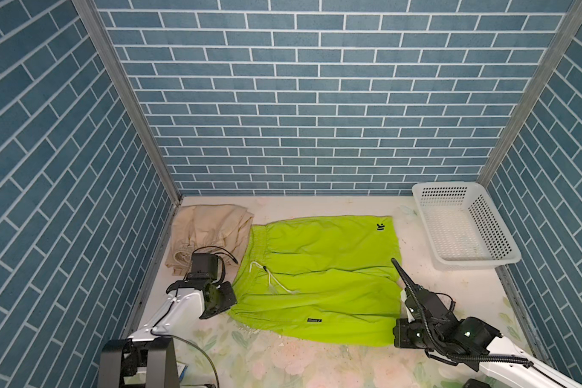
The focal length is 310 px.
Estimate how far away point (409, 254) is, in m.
1.067
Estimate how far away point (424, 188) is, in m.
1.157
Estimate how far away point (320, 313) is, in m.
0.889
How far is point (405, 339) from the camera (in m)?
0.723
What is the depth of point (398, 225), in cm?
114.7
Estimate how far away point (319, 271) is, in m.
1.009
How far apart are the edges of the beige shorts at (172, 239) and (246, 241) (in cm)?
25.5
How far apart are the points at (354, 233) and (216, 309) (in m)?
0.552
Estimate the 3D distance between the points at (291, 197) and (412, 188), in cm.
47.0
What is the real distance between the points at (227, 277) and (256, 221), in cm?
24.6
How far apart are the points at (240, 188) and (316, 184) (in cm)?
30.8
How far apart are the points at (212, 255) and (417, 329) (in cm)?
50.3
